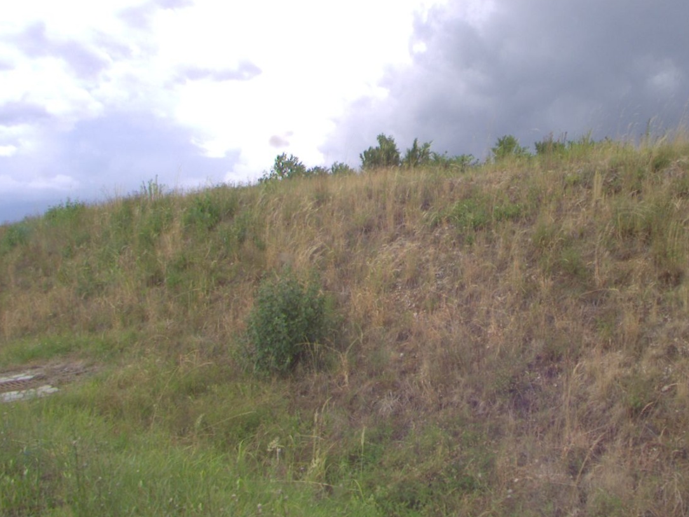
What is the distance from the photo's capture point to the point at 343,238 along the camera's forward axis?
33.2 ft

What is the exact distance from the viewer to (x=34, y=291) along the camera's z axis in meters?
13.9

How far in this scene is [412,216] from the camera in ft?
31.6

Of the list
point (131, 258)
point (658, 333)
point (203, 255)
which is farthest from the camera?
point (131, 258)

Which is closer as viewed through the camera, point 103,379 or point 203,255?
point 103,379

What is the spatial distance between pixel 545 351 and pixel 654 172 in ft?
11.9

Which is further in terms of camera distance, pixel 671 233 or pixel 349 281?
pixel 349 281

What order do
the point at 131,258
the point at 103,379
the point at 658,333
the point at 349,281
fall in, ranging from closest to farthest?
the point at 658,333 → the point at 103,379 → the point at 349,281 → the point at 131,258

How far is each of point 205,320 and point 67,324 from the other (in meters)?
3.15

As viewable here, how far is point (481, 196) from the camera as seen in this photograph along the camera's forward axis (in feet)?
30.7

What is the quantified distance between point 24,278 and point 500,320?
12370mm

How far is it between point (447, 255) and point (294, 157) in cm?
6169

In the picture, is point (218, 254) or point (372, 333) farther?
point (218, 254)

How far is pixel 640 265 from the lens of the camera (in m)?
6.59

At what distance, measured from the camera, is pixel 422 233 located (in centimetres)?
911

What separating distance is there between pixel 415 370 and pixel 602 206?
3359 mm

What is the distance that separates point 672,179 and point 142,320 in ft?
27.3

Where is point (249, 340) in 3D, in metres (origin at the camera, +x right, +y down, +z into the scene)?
(-1.27, 1.08, 8.80)

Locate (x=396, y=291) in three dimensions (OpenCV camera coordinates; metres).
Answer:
(0.72, 0.42, 8.35)

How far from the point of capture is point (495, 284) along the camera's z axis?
7.53 m

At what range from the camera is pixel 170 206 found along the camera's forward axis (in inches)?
582

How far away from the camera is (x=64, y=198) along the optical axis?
65.3 feet

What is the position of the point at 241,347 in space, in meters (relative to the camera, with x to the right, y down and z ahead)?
(-1.19, 1.01, 7.60)
